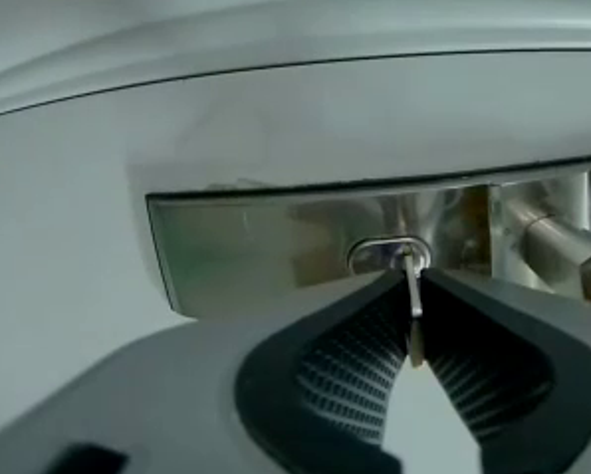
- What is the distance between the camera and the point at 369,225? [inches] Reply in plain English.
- I'd say 5 in.
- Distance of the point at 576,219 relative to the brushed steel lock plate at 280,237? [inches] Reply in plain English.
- ~5 in
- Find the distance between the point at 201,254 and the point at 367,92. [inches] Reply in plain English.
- I'd say 4 in.
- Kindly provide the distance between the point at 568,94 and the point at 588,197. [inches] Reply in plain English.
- The distance is about 2 in.
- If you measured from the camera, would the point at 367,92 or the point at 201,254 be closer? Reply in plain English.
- The point at 367,92, I think.
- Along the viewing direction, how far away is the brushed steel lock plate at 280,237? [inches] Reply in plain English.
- Looks like 5 in.
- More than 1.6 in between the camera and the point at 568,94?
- Yes
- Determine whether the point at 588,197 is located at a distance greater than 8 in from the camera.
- No
